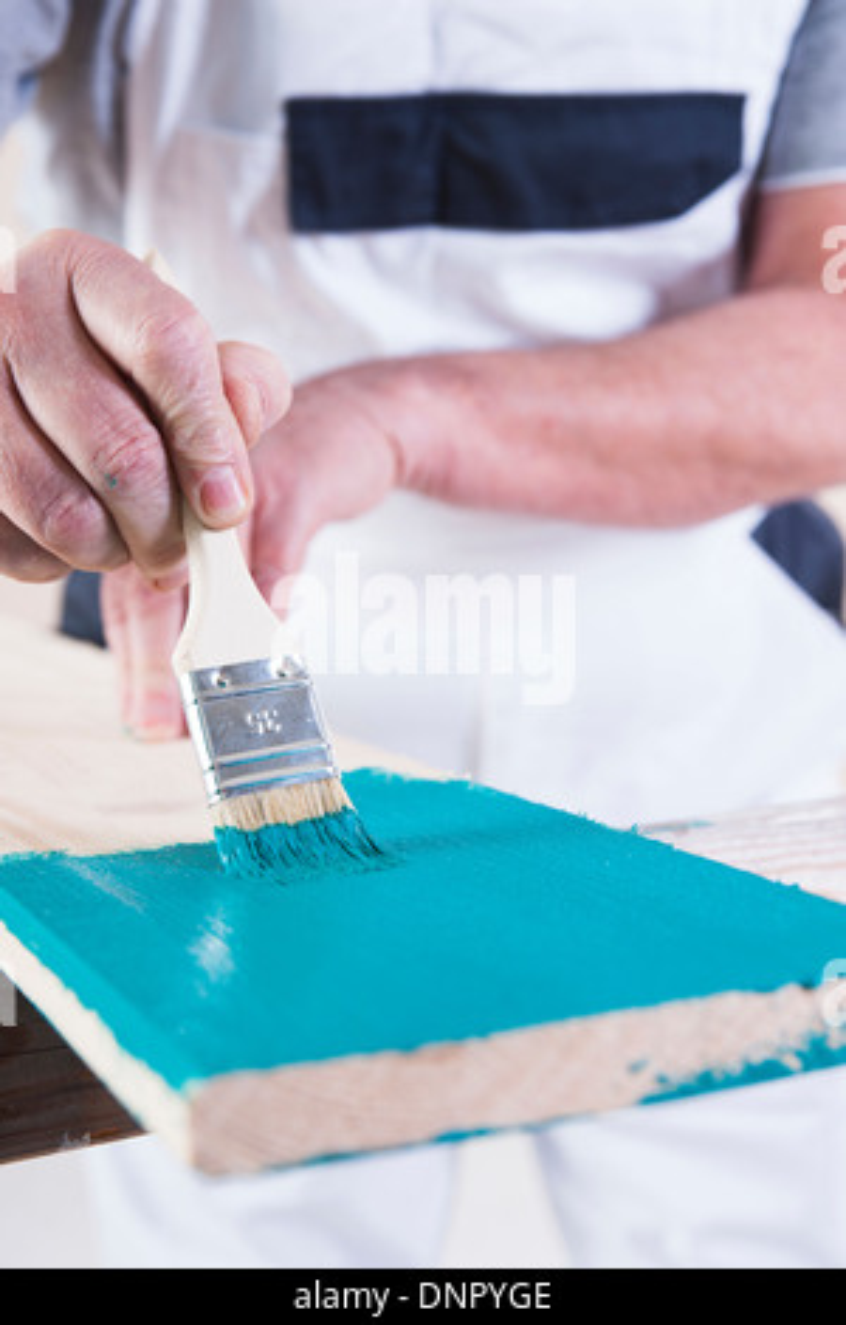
What distance separates the paintbrush at <255, 717> from the camera (millimeters)? Return JSON. -> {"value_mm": 632}
Now determine: the wooden brush handle at <221, 590> or the spot at <686, 108>, which is farther from the camera? Return JSON. -> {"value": "spot at <686, 108>"}
Between the spot at <139, 522> and the spot at <497, 260>, which is further from where the shot was taken? Return JSON. -> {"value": "spot at <497, 260>"}
What depth does the camera see the brush bristle at (millimeters)? Return JSON. -> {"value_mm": 620}
The spot at <139, 522> to the brush bristle at <291, 830>, how far (millimeters)? Return JSON. -> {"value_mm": 103}
camera to the spot at <159, 26> distance pls
Use millimeters. Return JSON. -> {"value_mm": 920}
